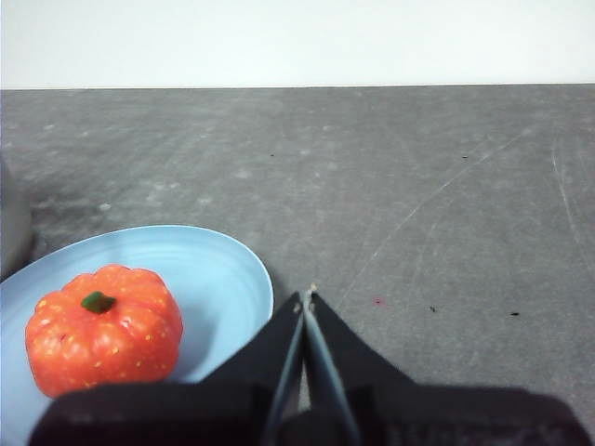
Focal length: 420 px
Query: Who's closer to the camera, the blue plate at column 224, row 280 or the pumpkin at column 105, row 329?
Result: Closer: the pumpkin
Query: Who's closer to the camera, point column 337, row 106 or point column 168, row 243?
Result: Closer: point column 168, row 243
Query: Who's closer to the camera, point column 431, row 317 or point column 83, row 72?
Result: Closer: point column 431, row 317
Query: Who's closer to the camera, point column 529, row 365 or point column 567, row 43?
Result: Closer: point column 529, row 365
Query: Depth reading at point column 479, row 286?
Result: That's 30.4 centimeters.
Query: What's the distance between the blue plate at column 224, row 280 and point column 168, row 243?
Result: The distance is about 6.3 centimeters.
Query: How far do you reckon point column 431, row 317 is from the pumpkin at column 105, row 329?
Result: Around 19.9 centimeters, point to point.
Query: Could you tell me how far apart point column 479, row 286 and point column 529, row 365 really are?
Result: Estimated: 6.8 centimeters.
